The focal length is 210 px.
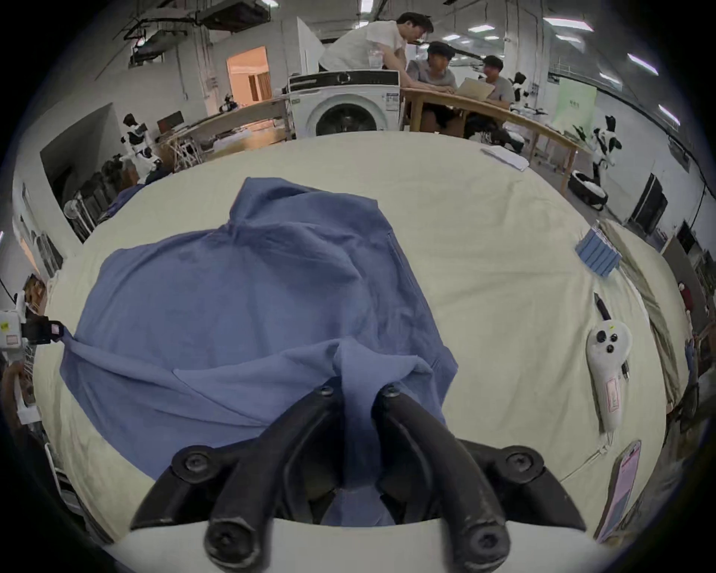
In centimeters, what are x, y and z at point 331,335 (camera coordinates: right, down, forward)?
(-2.0, 3.8, 16.1)

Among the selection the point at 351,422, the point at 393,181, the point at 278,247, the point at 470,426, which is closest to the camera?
the point at 351,422

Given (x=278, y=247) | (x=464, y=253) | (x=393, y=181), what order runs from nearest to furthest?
(x=278, y=247) → (x=464, y=253) → (x=393, y=181)

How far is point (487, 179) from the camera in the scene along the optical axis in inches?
14.68

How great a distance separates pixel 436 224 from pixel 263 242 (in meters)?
0.216

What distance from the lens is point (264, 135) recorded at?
1.322m

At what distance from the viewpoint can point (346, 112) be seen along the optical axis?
2.968ft

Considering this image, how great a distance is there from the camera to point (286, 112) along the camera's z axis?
3.230 feet

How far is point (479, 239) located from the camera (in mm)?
247

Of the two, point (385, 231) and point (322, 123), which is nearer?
point (385, 231)

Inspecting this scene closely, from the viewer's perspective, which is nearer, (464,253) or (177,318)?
(177,318)

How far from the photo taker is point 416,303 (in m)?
0.174

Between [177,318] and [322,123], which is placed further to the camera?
[322,123]

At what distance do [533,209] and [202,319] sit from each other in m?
0.557

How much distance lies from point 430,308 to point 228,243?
244 mm

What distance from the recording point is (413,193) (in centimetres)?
31.6

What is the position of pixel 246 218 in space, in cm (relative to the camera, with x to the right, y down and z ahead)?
(-12.4, -7.6, 20.6)

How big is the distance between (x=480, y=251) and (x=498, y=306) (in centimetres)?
7.9

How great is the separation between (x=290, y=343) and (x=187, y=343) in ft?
0.377

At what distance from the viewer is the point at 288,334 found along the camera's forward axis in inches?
6.44

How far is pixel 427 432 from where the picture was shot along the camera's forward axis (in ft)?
0.202

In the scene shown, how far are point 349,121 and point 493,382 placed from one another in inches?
51.18

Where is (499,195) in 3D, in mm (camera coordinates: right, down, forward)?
(276, -179, 330)
